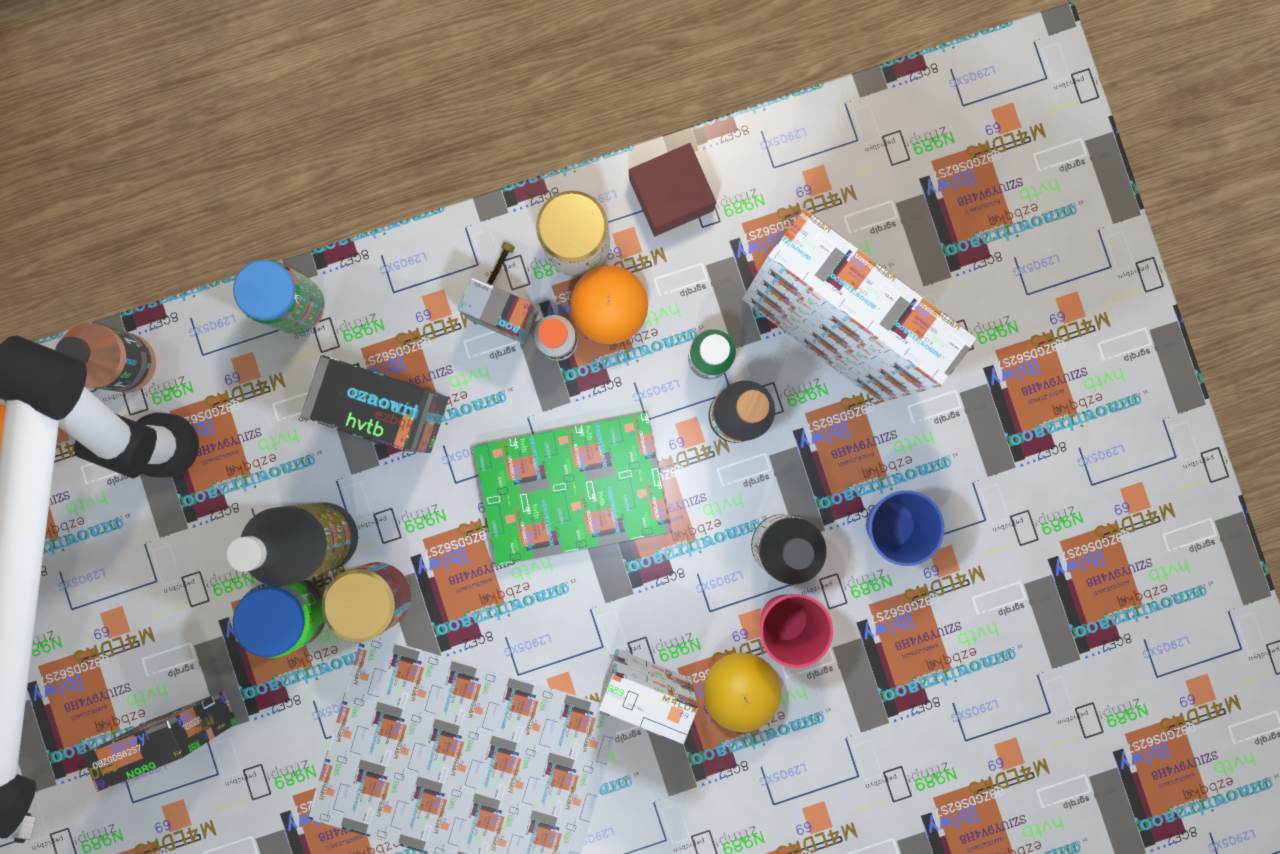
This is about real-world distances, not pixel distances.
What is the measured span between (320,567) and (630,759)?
403 mm

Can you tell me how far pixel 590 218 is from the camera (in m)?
1.394

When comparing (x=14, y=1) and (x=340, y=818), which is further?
(x=14, y=1)

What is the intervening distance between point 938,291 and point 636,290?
33.9 centimetres

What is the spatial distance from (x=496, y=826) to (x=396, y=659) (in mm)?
212

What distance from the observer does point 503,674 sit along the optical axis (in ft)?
4.886

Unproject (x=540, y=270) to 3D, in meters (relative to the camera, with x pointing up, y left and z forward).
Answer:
(0.173, 0.110, 1.503)

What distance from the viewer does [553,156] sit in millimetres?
2149

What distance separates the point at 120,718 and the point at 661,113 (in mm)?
1209

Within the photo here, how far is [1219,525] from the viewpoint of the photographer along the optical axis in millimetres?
1495

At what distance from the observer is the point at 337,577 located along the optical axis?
1385 millimetres

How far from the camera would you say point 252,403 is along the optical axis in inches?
58.98

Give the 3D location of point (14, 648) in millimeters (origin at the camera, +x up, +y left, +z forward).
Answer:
(-188, 532, 1158)

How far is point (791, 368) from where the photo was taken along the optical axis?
4.920ft

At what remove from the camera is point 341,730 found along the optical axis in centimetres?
148.7

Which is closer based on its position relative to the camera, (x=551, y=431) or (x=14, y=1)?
(x=551, y=431)
